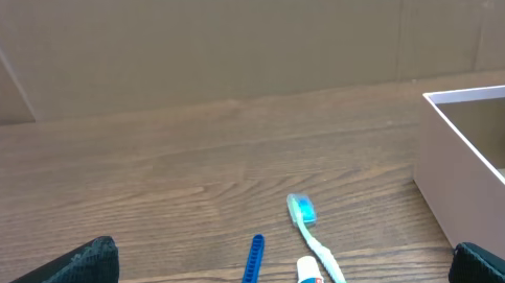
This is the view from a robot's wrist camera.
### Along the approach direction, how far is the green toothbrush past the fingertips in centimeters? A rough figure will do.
20

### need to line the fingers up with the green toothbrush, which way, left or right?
right

